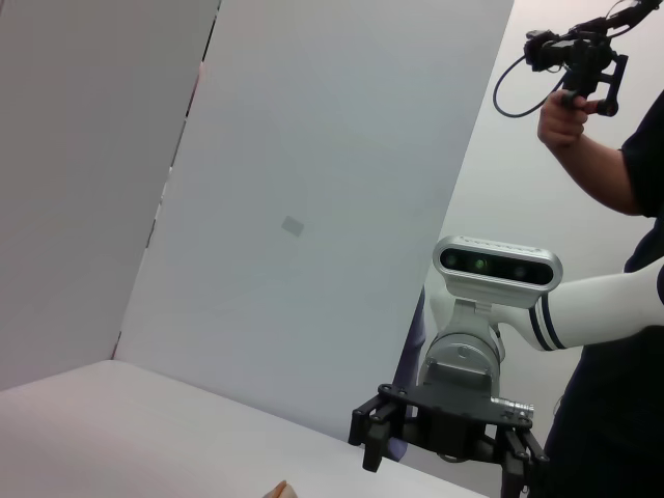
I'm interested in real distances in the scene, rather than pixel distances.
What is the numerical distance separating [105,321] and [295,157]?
35.2 cm

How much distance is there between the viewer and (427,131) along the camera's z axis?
0.884m

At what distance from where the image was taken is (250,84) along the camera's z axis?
924 millimetres

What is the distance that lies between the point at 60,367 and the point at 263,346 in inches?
10.53

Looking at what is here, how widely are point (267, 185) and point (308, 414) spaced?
1.099ft

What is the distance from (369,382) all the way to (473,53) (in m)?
0.479

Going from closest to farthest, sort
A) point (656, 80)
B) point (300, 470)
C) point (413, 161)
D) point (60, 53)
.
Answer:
point (60, 53) → point (300, 470) → point (413, 161) → point (656, 80)

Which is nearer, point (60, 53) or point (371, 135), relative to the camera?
point (60, 53)

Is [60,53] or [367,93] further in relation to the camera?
[367,93]

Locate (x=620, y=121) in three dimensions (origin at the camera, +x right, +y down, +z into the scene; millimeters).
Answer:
(650, -286, 1404)

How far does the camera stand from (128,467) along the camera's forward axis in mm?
620

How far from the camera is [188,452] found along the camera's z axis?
2.274 ft

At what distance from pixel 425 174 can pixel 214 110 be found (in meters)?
0.323

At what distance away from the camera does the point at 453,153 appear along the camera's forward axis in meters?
0.881

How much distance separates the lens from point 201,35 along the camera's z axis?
0.904 metres

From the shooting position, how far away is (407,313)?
0.888 meters

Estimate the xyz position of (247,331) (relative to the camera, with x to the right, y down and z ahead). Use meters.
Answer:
(-0.113, 0.116, 0.919)

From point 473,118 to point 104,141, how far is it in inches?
19.04

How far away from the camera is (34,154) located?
62.0 centimetres

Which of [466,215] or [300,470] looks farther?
[466,215]

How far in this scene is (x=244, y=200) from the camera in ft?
3.027

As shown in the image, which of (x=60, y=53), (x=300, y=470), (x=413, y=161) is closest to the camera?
(x=60, y=53)

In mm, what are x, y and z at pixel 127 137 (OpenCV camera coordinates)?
(-244, -141, 784)
